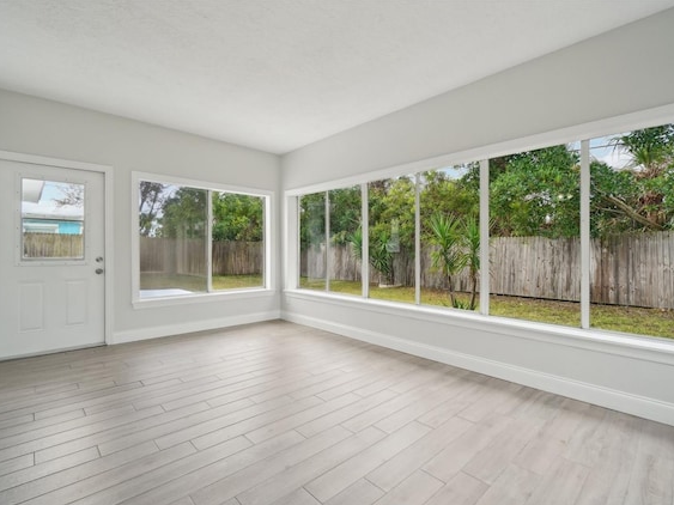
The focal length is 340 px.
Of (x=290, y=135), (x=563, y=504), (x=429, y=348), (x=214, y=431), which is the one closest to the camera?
(x=563, y=504)

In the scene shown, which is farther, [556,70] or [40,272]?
[40,272]

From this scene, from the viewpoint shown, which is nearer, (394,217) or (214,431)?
(214,431)

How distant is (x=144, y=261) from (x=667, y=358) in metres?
5.60

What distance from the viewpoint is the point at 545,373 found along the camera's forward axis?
9.43 ft

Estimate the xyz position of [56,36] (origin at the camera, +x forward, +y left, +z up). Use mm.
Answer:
(2836, 2235, 1729)

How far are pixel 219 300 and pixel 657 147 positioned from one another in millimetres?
5390

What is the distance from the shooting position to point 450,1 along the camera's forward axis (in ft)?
7.65

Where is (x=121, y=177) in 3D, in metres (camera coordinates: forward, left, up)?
(4.55, 2.78, 0.97)

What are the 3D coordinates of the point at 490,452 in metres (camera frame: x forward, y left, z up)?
(2.00, -0.93, -1.21)

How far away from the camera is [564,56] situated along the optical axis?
2.81 metres

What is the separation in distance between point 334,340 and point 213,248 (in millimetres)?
2448

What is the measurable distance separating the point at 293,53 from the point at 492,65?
1.82 metres

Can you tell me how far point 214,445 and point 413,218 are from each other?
310 cm

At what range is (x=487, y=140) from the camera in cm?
332

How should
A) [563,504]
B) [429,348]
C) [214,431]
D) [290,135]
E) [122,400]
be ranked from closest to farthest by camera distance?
1. [563,504]
2. [214,431]
3. [122,400]
4. [429,348]
5. [290,135]

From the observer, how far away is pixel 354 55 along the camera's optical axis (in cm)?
300

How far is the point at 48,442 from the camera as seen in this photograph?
2246 mm

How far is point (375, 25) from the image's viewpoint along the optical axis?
8.55 feet

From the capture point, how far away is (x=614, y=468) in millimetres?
1836

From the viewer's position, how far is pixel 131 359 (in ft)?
12.7

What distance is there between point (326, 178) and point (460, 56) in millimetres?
2639

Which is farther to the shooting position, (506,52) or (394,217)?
(394,217)
